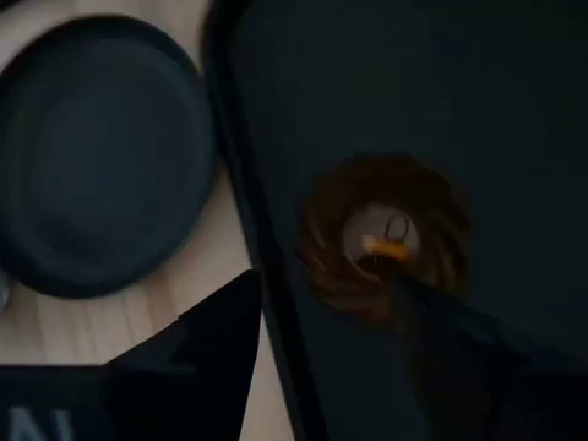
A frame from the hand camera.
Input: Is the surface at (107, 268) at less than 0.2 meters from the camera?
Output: nope
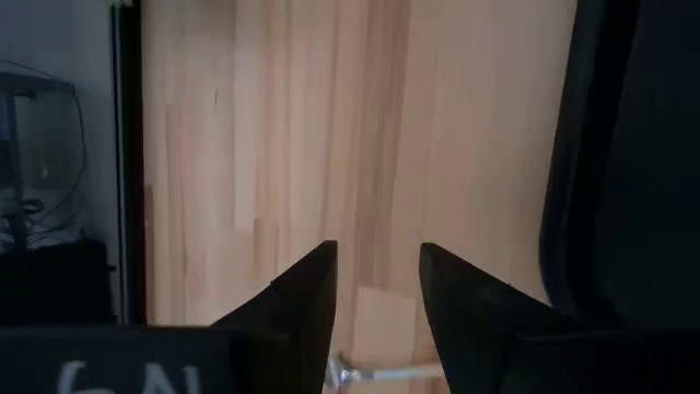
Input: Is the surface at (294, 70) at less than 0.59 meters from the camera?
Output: yep
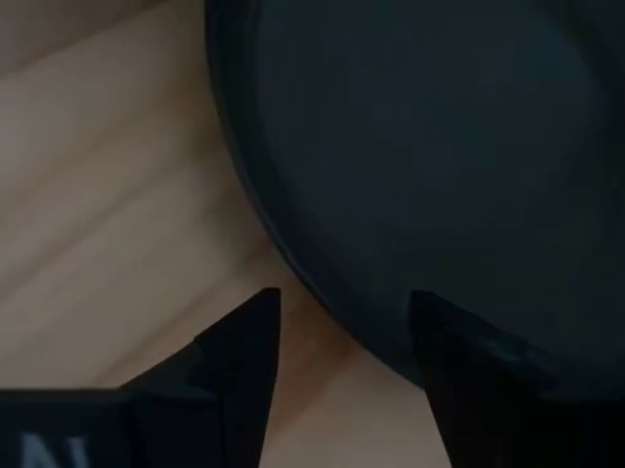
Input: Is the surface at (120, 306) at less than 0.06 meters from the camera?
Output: nope
